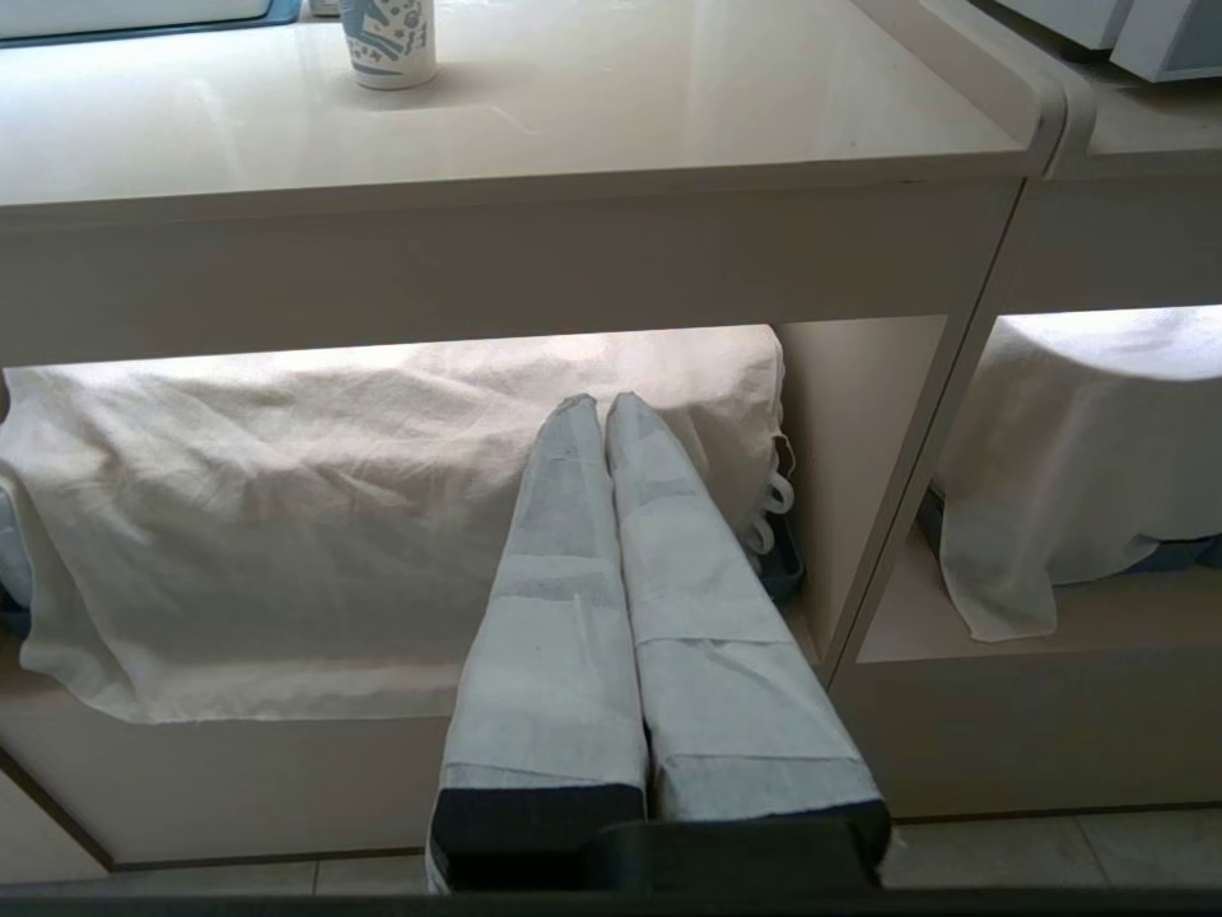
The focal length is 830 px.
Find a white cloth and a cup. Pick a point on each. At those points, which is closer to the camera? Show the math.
White cloth: at (1150, 428), depth ≈ 71.3 cm
Cup: at (409, 61), depth ≈ 51.4 cm
Comparison: 51.4 < 71.3
Closer to the camera: cup
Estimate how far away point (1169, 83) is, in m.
0.488
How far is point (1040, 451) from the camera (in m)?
0.754
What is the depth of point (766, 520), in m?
0.796
